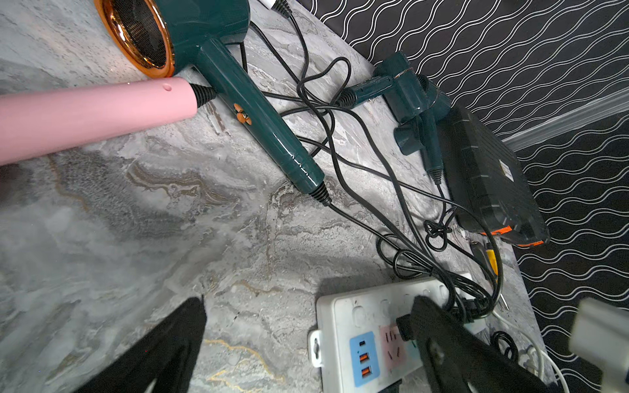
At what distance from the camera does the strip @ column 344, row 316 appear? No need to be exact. About 20 centimeters.
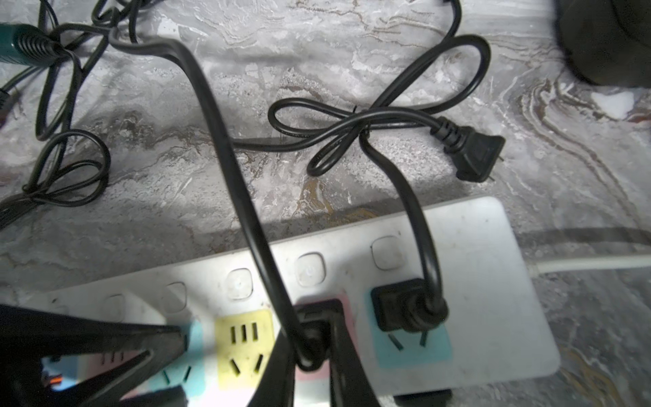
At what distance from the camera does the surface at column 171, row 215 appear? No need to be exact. About 18 centimeters.
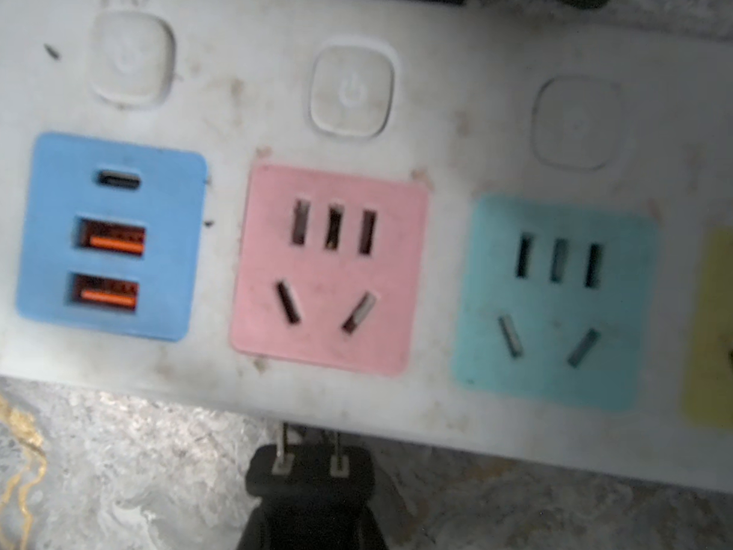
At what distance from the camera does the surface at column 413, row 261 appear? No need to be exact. About 8 centimeters.
